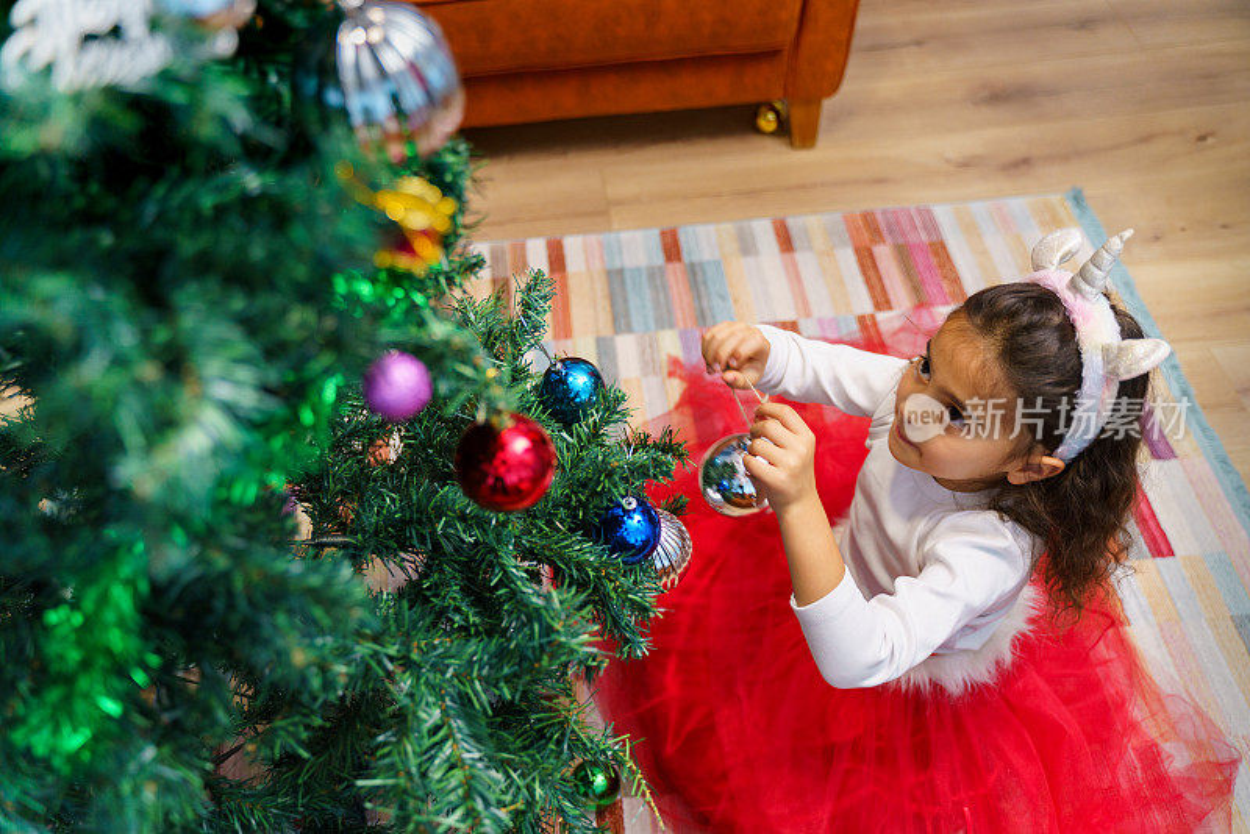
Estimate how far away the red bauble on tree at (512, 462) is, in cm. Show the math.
Endpoints: (454, 462), (556, 462)
True size: about 6.6 cm
Size in pixels = 556 - 454 = 102 px
Focal length: about 850 px
Distance = focal length * true size / size in pixels = 850 * 6.6 / 102 = 55.0 cm
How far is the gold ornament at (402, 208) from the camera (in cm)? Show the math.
Endpoints: (338, 166), (439, 262)
True size: about 7.2 cm
Size in pixels = sqrt((439 - 338)^2 + (262 - 166)^2) = 139 px
Distance = focal length * true size / size in pixels = 850 * 7.2 / 139 = 44.0 cm
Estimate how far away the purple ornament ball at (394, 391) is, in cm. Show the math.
Endpoints: (398, 350), (398, 423)
True size: about 4.2 cm
Size in pixels = 423 - 350 = 73 px
Distance = focal length * true size / size in pixels = 850 * 4.2 / 73 = 48.9 cm
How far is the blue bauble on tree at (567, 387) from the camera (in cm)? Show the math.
Endpoints: (592, 363), (549, 415)
True size: about 6.2 cm
Size in pixels = sqrt((592 - 549)^2 + (415 - 363)^2) = 67 px
Distance = focal length * true size / size in pixels = 850 * 6.2 / 67 = 78.7 cm
